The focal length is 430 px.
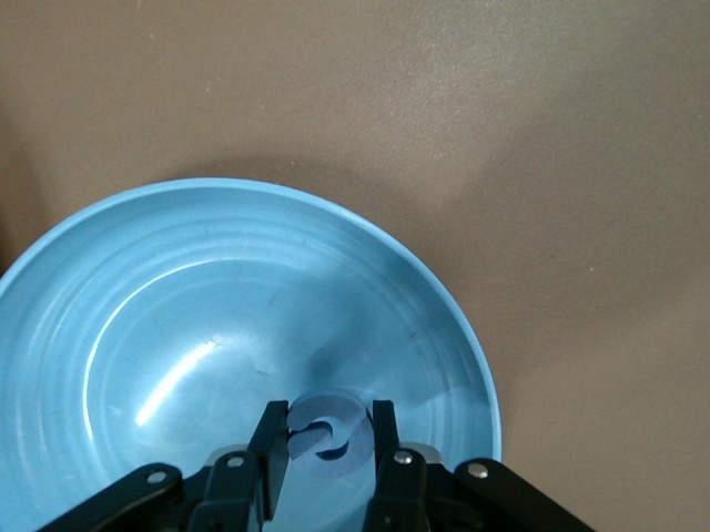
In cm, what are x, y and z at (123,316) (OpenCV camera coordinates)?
(-9.4, 2.0, 17.1)

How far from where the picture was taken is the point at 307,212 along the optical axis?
0.145m

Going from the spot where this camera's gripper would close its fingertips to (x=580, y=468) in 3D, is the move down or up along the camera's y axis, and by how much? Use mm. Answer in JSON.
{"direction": "down", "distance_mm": 27}

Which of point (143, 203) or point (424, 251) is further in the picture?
point (424, 251)

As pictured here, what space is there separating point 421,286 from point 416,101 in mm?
70

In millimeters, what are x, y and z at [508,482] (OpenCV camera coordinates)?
(37, 52, 103)

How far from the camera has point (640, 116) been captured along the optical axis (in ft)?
0.525

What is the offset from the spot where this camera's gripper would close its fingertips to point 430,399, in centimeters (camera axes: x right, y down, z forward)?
(4.0, -0.7, 0.8)

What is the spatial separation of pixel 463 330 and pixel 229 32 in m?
0.138

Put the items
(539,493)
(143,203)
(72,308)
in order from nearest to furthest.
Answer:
(539,493) < (143,203) < (72,308)

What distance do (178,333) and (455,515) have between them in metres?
0.124

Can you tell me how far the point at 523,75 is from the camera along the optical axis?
15.8 centimetres

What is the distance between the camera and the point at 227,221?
6.18 inches

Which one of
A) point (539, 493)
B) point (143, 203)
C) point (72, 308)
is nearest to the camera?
point (539, 493)

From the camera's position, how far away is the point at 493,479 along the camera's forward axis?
10.4 centimetres

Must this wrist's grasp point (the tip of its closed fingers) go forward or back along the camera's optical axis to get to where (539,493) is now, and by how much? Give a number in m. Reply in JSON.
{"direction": "back", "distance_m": 0.065}

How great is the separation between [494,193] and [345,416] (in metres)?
0.100

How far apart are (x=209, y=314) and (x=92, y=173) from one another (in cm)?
7.2

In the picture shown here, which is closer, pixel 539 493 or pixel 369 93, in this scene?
pixel 539 493

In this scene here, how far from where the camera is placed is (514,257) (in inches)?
6.68

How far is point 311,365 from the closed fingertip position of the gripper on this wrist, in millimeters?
24

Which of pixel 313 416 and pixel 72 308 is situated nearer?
pixel 313 416

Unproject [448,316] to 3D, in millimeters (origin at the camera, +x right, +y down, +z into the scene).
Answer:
(32, 17, 149)

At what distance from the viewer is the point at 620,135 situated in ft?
0.529

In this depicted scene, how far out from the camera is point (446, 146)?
0.535ft

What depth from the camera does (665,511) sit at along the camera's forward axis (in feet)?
0.612
